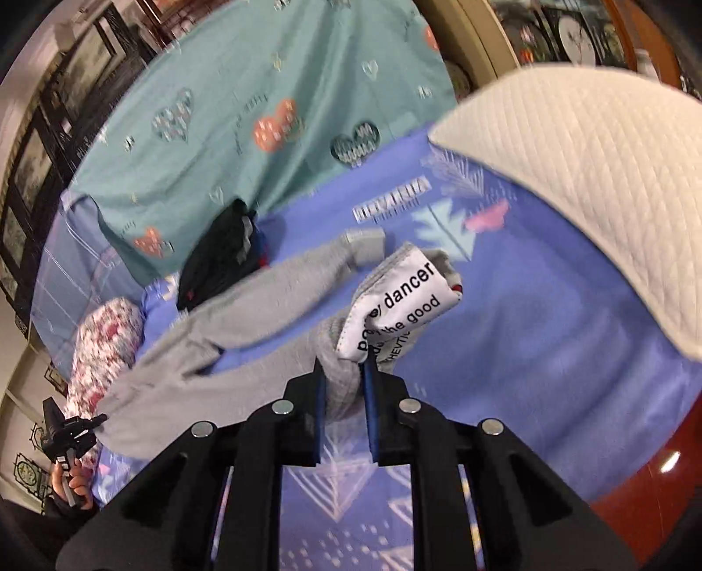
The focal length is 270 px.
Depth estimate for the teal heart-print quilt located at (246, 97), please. Approximately 0.547 metres
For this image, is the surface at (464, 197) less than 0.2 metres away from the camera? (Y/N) N
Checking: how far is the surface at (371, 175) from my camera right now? Approximately 0.596 metres
